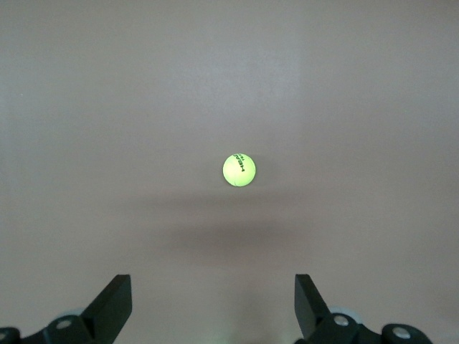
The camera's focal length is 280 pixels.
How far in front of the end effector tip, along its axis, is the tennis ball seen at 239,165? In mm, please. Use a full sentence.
To be level with the tennis ball seen at 239,165, the gripper must still advance 386 millimetres.
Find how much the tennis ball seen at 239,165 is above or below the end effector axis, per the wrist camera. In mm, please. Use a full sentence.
In the wrist view, the vertical jog that puts the tool tip in line with the tennis ball seen at 239,165 is 48 millimetres up.
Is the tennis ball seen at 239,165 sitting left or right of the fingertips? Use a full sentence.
Compared with the jaws, the tennis ball seen at 239,165 is off to the right.
